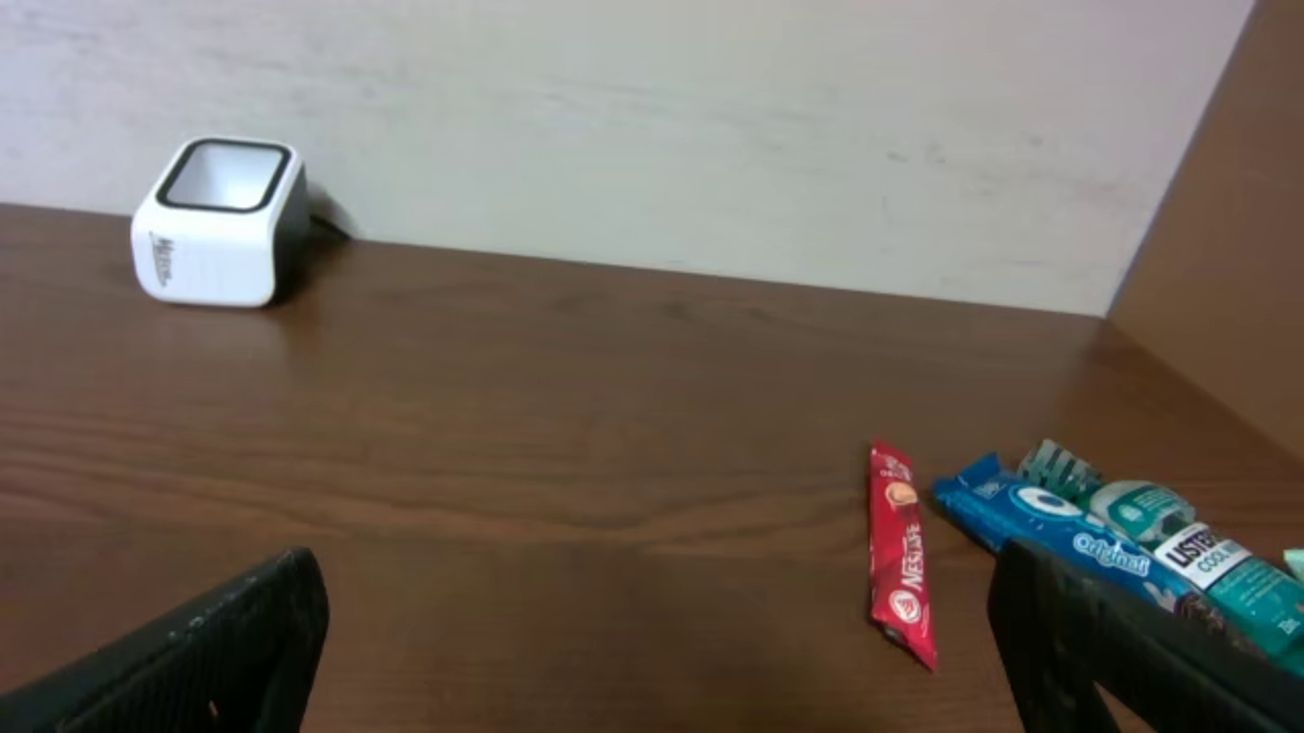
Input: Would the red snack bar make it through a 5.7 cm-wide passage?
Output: yes
